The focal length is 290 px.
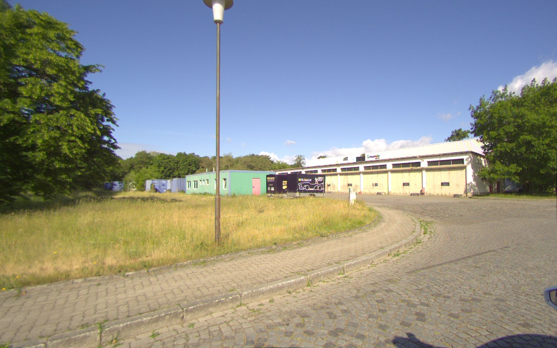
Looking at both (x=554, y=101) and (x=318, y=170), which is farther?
(x=318, y=170)

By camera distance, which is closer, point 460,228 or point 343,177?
point 460,228

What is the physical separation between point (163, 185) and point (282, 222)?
4765cm

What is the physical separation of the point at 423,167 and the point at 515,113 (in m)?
13.1

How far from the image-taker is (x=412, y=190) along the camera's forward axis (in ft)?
143

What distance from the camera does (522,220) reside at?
1162 cm

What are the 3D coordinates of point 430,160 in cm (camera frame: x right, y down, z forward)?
(2255, -229, 4305)

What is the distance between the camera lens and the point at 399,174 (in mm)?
45350

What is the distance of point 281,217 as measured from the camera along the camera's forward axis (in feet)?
32.1

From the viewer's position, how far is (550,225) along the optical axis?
10.1 metres

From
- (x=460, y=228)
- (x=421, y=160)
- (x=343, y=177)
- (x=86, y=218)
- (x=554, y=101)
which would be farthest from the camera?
(x=343, y=177)

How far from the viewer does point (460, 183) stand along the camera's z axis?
123 feet

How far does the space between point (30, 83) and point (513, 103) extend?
4411 centimetres

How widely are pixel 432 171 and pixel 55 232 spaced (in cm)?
4340

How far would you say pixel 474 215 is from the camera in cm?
1350

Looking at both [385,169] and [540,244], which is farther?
[385,169]

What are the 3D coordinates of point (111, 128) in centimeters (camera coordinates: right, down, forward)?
(-877, -240, 1485)

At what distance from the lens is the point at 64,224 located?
25.0 ft

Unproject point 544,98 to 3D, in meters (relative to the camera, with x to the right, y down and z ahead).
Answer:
(29.76, -8.37, 32.19)

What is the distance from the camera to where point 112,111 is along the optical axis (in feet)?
51.5

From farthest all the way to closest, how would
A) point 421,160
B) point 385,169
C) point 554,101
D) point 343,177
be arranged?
point 343,177, point 385,169, point 421,160, point 554,101

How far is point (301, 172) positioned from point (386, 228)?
58273 millimetres

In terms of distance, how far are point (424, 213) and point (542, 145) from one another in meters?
24.4
